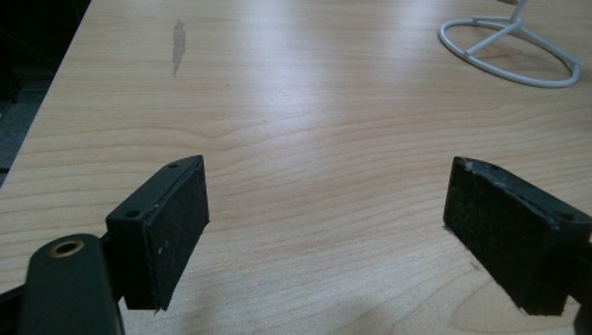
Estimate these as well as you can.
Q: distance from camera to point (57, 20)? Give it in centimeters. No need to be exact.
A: Roughly 124cm.
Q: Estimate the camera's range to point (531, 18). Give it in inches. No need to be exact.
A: Roughly 16in.
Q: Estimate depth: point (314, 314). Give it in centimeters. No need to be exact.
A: Roughly 11cm.
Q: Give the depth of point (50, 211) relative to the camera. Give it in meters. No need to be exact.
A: Roughly 0.13m.
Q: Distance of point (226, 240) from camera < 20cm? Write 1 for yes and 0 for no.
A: 1
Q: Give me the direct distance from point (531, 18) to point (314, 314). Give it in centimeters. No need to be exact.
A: Roughly 49cm.
